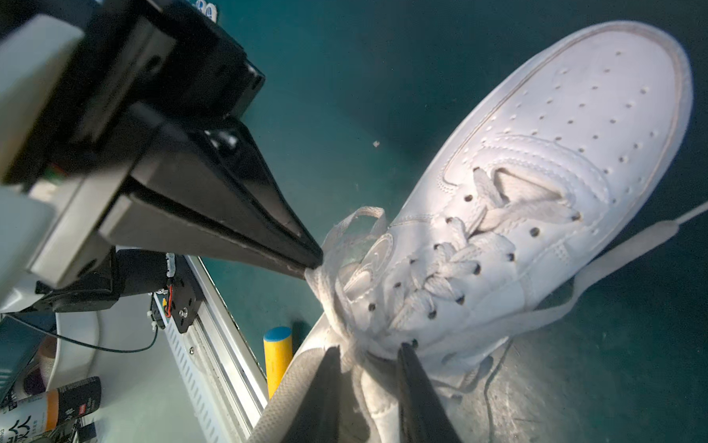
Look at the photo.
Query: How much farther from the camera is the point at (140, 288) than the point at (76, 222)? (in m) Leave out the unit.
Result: 0.307
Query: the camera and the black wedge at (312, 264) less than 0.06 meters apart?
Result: Nope
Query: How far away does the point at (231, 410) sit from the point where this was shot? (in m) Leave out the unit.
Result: 0.333
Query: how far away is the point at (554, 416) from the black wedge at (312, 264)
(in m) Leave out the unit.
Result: 0.162
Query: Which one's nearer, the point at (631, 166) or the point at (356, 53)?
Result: point at (631, 166)
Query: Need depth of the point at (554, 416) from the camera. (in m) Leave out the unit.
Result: 0.155
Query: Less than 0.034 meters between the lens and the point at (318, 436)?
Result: Nope
